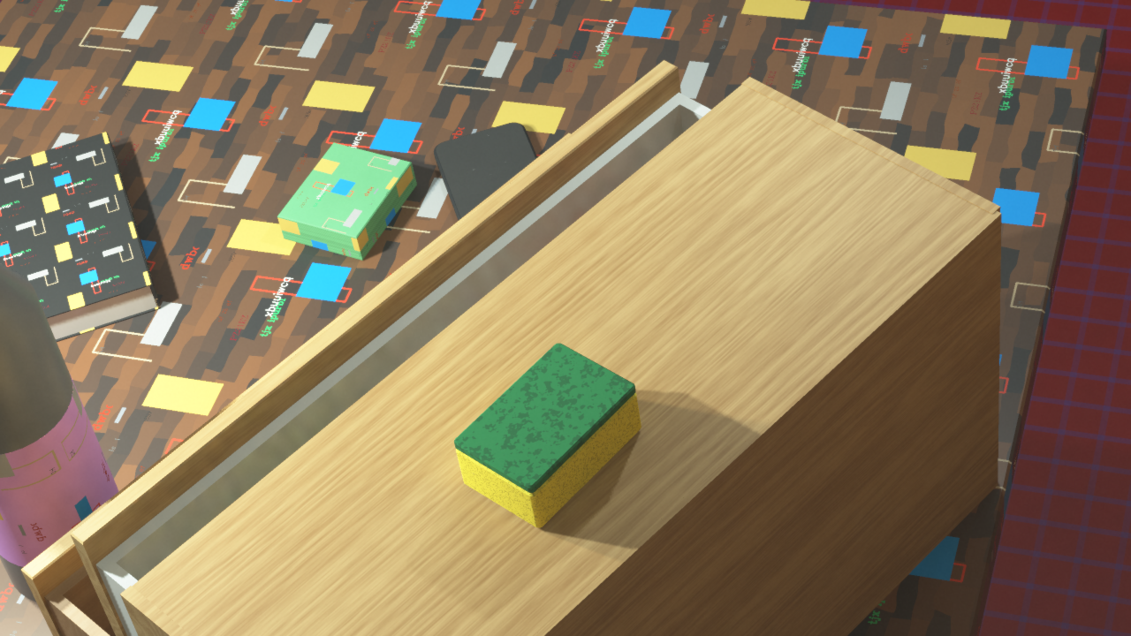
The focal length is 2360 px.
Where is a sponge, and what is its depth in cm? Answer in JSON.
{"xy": [548, 435], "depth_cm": 123.3}
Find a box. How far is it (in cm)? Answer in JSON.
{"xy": [347, 200], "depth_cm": 175.6}
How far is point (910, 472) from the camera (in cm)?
142.4
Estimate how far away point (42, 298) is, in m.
1.72
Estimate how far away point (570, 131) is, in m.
1.81
